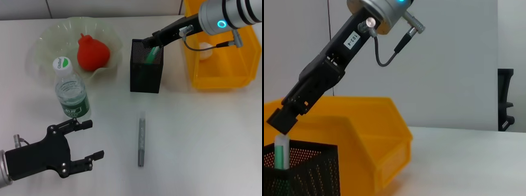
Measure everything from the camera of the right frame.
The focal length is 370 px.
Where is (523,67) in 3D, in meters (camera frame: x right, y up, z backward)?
(0.865, 0.207, -2.502)

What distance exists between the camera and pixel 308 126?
469mm

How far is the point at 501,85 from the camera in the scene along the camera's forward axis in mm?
1791

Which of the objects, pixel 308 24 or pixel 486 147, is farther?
pixel 308 24

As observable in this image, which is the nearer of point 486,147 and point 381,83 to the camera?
point 486,147

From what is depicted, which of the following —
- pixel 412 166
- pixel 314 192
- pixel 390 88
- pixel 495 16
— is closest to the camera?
pixel 314 192

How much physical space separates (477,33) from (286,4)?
408mm

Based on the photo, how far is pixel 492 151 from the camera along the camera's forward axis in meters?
0.666

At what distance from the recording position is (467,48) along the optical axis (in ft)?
2.691

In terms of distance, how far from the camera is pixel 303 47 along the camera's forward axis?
80.2 cm

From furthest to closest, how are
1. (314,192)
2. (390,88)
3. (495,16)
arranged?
(390,88) > (495,16) > (314,192)

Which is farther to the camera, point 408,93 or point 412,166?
point 408,93

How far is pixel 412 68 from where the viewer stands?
864 millimetres

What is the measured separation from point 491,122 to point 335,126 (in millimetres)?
482

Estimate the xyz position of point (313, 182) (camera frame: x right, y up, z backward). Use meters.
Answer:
(-0.072, -0.075, -0.333)

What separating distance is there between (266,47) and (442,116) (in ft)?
1.366

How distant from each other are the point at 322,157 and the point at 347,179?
0.134 metres

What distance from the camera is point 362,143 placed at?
1.448 feet

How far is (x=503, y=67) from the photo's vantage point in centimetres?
253.5

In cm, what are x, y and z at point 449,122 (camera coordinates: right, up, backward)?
(12.7, -5.7, -86.3)

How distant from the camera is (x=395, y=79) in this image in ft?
2.890

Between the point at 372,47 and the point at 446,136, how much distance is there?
28.2cm

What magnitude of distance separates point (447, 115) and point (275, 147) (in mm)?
553
